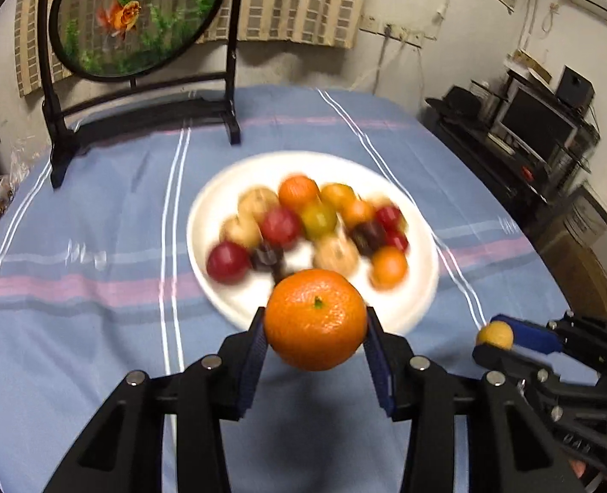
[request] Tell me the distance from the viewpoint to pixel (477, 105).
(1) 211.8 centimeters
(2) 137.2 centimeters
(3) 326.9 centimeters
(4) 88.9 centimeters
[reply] 4
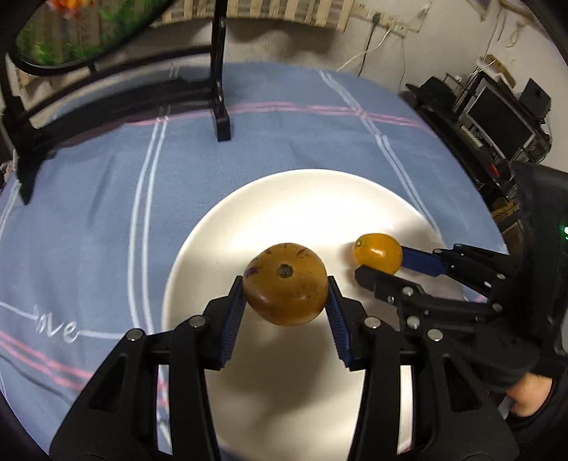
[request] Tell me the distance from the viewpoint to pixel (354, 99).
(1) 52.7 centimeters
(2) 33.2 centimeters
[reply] 2
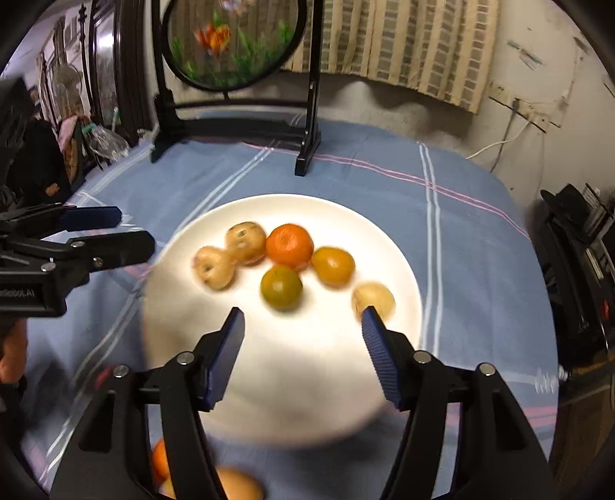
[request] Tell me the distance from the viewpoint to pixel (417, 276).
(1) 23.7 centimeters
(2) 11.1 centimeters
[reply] 1
